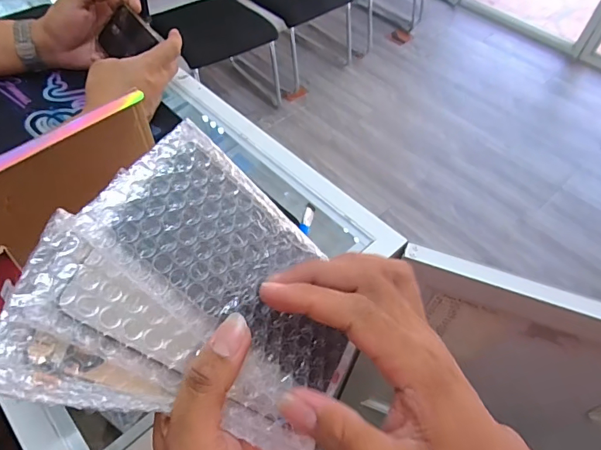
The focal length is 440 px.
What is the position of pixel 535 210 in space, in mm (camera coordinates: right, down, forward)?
(964, -59, 1827)

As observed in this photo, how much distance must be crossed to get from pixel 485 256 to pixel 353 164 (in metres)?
0.680

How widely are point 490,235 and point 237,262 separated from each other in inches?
71.22

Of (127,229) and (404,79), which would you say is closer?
(127,229)

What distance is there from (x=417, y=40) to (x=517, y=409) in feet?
6.792

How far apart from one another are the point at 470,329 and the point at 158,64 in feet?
2.579

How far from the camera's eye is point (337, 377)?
25.9 cm

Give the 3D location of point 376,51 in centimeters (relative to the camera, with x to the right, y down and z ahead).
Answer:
(39.9, -91.8, 231.1)

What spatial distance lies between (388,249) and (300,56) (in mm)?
2107

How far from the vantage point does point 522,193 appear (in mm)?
1897

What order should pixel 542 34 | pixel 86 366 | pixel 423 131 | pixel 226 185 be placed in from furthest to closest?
pixel 542 34, pixel 423 131, pixel 226 185, pixel 86 366

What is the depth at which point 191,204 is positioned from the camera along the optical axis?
0.768 ft

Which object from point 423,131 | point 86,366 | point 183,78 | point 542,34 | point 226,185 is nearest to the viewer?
point 86,366

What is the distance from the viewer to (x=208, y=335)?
0.228 meters

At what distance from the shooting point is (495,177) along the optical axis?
6.456 feet

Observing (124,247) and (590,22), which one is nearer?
(124,247)

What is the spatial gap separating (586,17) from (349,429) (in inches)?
105.73

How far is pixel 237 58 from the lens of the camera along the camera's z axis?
7.593ft

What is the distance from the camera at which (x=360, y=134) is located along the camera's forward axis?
2.063 m

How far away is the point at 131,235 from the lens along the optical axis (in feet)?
0.701

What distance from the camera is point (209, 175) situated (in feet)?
0.800

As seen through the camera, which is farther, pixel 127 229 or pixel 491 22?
pixel 491 22

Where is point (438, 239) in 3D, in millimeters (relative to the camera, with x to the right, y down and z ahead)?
(562, 58, 1799)
